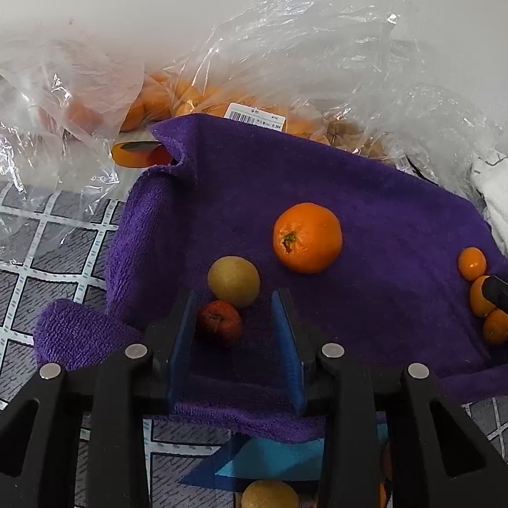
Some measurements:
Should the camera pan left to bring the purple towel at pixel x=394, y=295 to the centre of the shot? No
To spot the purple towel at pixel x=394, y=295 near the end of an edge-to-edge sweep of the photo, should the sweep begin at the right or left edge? Left
